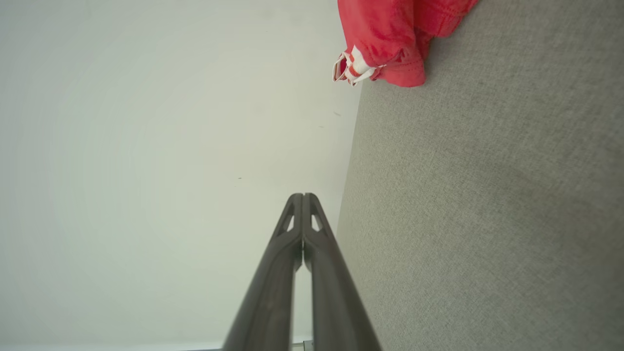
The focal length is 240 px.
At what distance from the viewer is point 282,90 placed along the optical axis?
51.2 centimetres

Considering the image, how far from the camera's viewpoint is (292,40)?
47.0cm

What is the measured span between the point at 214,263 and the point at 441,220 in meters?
0.66

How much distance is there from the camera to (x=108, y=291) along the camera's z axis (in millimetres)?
670

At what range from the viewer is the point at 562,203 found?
0.10m

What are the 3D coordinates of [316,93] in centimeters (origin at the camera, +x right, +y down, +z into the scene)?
(1.3, -17.7, 52.5)

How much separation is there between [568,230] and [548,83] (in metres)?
0.07

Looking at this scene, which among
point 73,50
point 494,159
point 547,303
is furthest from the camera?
point 73,50

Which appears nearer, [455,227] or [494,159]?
[494,159]

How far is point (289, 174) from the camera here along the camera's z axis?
60.2cm

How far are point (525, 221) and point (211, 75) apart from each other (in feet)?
1.74

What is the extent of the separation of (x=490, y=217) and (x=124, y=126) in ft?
2.08

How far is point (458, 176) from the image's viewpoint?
0.16 meters

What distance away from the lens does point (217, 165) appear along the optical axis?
567 millimetres

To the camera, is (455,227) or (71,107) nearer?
(455,227)

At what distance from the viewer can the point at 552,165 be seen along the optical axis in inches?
4.17

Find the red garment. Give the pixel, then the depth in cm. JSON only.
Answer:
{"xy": [395, 39], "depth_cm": 14.1}

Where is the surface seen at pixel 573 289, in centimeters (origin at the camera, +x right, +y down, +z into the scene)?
(11.4, 5.0, 9.7)
